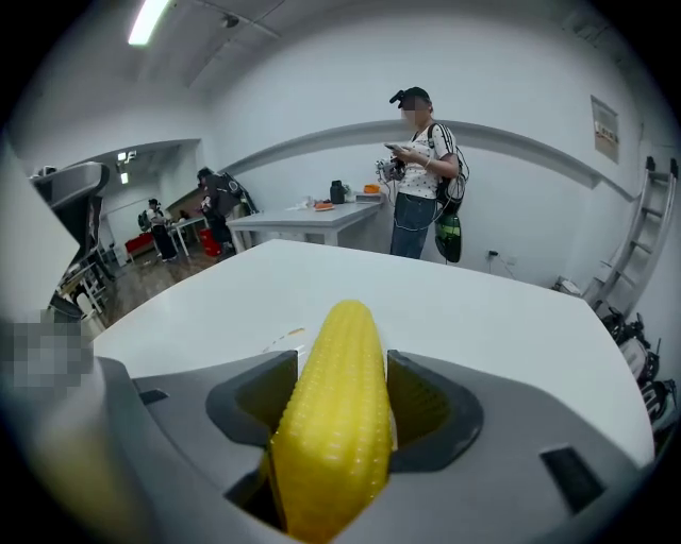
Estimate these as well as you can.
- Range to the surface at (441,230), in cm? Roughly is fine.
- 99 cm
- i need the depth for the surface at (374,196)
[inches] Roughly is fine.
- 55 in
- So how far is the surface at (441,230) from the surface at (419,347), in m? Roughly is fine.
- 1.08 m
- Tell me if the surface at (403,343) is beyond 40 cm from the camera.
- no
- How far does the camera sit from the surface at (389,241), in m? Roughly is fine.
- 1.64 m
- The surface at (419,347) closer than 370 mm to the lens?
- yes
